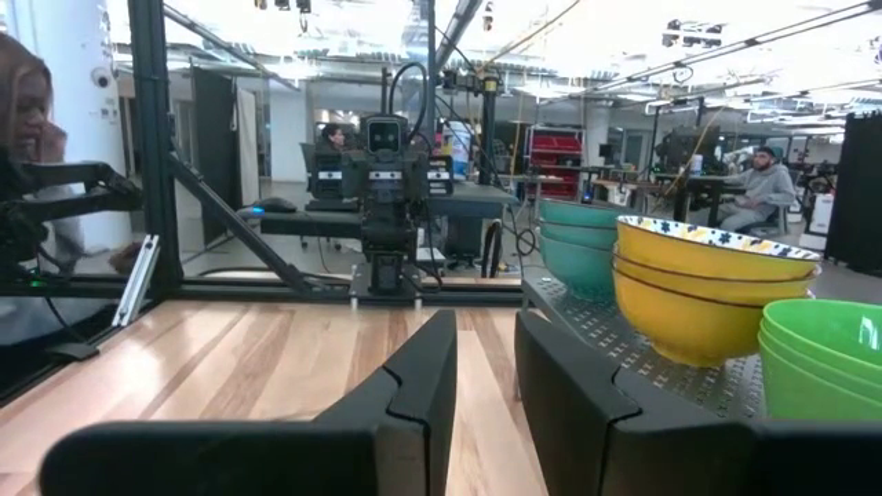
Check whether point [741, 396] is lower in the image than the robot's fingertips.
Yep
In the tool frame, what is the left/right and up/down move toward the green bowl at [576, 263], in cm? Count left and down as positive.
[-10.5, 9.1]
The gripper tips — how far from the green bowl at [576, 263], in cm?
29.9
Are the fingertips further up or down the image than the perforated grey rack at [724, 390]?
Up
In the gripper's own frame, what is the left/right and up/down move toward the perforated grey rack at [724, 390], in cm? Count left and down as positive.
[-15.3, 11.1]
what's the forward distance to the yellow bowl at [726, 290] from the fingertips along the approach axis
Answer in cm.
12.8
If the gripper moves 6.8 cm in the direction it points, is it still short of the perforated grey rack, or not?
Yep
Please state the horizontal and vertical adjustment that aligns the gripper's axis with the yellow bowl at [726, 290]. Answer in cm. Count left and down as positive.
[-14.7, 5.1]
